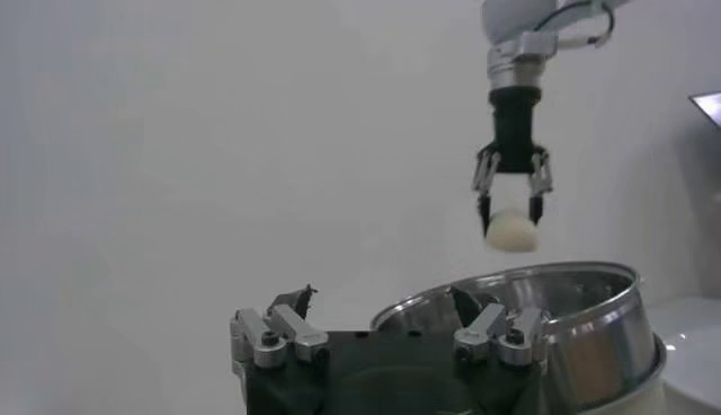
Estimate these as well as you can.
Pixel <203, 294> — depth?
Approx. 64.3 centimeters.
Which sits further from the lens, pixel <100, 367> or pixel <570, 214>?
Pixel <570, 214>.
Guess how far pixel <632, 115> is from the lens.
Approx. 91.6 centimeters.
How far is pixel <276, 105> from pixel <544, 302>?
Approx. 53.7 centimeters.
